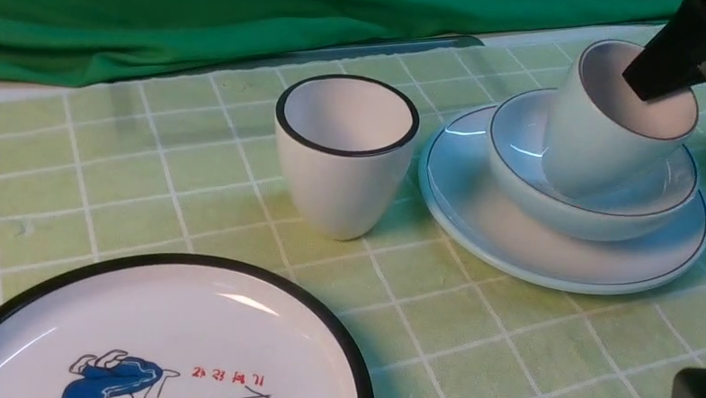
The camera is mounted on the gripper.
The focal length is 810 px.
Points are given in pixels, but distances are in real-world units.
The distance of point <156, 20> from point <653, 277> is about 38.5 cm.
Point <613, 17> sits 73.3 cm from the camera.
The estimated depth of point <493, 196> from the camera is 52.2 cm.
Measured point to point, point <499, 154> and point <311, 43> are 22.4 cm apart.
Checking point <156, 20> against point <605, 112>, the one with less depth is point <605, 112>.
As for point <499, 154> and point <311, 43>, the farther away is point <311, 43>.
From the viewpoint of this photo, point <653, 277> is 46.5 cm away.
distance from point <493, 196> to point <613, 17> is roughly 30.5 cm
